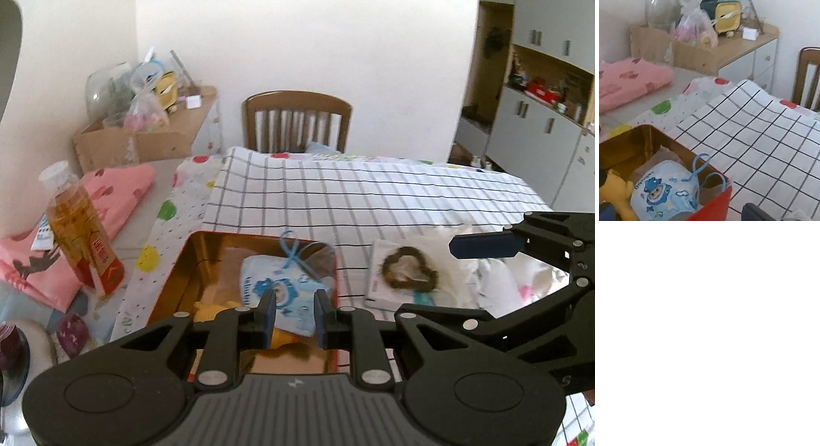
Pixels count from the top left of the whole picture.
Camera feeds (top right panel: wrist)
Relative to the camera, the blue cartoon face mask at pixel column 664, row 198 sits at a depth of 29.4 cm.
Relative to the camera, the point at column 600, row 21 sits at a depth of 77.8 cm.
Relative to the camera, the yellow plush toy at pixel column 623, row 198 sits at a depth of 31.5 cm.
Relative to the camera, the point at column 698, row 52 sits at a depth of 77.3 cm.
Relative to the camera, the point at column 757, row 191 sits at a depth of 38.9 cm.
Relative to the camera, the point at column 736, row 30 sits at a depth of 116.2 cm.
